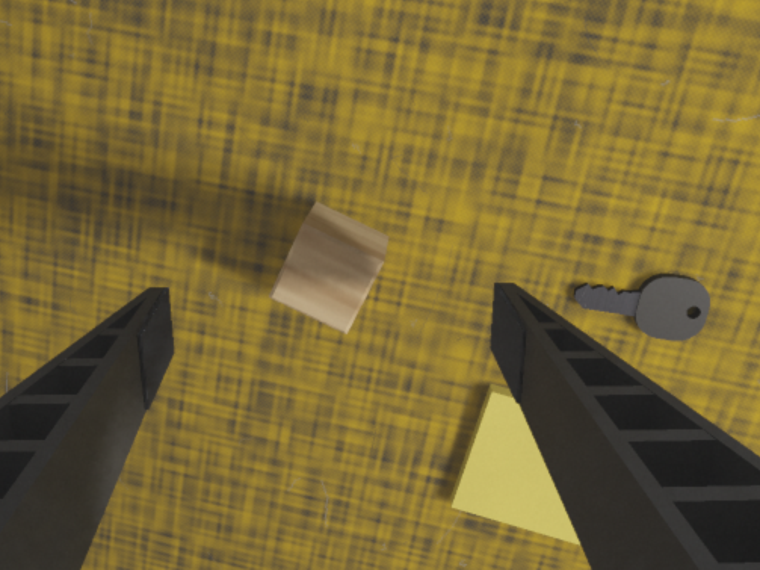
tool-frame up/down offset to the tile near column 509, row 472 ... down by 7.6 cm
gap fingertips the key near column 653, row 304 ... 10.4 cm
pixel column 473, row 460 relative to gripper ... right by 4.6 cm, then down by 7.3 cm, then forward by 4.4 cm
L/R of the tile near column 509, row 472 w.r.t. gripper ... right
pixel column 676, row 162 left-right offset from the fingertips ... right by 9.7 cm
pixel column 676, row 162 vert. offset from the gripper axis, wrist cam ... up by 2.6 cm
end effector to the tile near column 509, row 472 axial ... 4.3 cm
